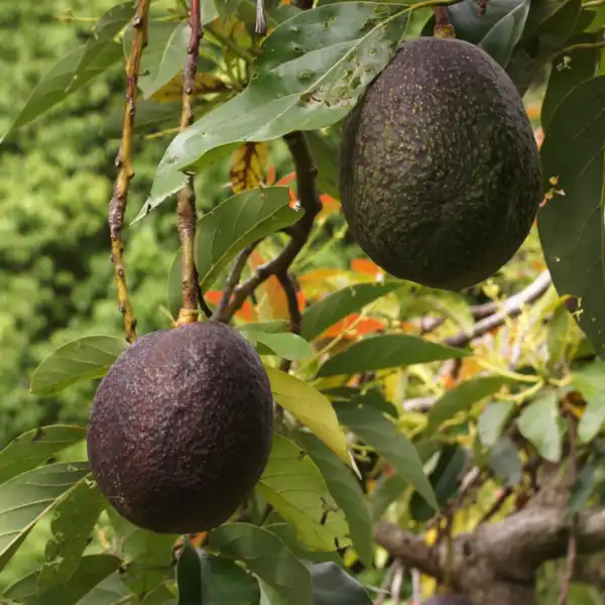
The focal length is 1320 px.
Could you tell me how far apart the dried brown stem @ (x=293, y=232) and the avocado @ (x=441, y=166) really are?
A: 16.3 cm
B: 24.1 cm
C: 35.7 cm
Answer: A
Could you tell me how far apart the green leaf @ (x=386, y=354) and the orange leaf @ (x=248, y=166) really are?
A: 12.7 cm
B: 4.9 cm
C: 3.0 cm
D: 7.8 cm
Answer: A
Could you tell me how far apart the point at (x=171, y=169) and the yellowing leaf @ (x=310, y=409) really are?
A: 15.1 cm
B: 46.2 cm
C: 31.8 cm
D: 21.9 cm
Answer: A
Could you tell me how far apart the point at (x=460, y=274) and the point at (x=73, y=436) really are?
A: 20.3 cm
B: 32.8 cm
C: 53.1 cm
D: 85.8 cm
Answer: A
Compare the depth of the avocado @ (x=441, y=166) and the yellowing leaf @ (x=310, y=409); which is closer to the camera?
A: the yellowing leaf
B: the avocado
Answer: B
